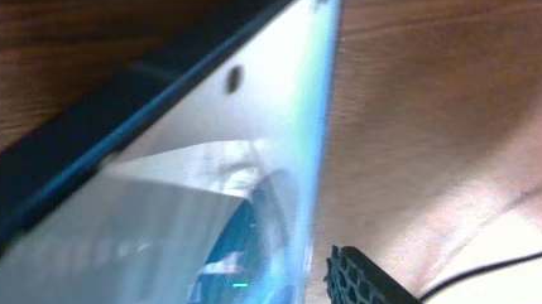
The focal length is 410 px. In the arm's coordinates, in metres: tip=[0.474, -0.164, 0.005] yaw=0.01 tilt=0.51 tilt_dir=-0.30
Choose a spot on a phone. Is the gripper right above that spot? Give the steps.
Phone: pixel (121, 235)
Going straight down, the gripper lands at: (232, 251)
Offset right in the image: about -0.024 m
Offset up in the image: about 0.022 m
Image right, in the arm's axes = (cos(yaw), sin(yaw)) = (cos(0.01), sin(0.01)) = (1.000, 0.010)
Image up, in the arm's axes = (-sin(yaw), cos(yaw)) = (-0.010, 1.000)
Move = offset right * image right + offset up * image up = -0.024 * (1.000, 0.010) + 0.022 * (-0.010, 1.000) = (-0.024, 0.022) m
New position = tip + move = (0.474, -0.164) + (-0.024, 0.022) = (0.450, -0.142) m
Length of the move = sqrt((-0.024)^2 + 0.022^2) = 0.033 m
Lined up (within 0.02 m)? 0.033 >= 0.02, so no
